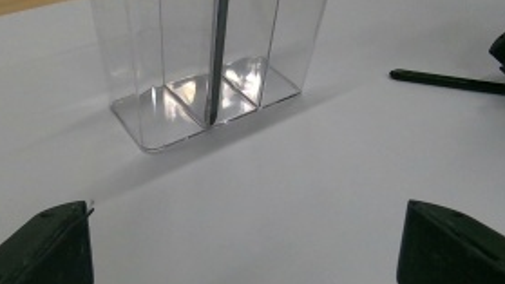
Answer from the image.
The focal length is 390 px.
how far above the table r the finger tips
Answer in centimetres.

7.4

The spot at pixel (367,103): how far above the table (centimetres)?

0.0

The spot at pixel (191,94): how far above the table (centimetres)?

3.4

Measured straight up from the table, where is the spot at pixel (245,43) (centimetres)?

5.6

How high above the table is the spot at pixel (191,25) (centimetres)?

7.4

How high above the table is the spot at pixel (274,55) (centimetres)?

4.1

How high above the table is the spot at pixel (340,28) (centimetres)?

0.0

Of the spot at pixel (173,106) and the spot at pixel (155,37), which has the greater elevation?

spot at pixel (155,37)

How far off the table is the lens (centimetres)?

16.6

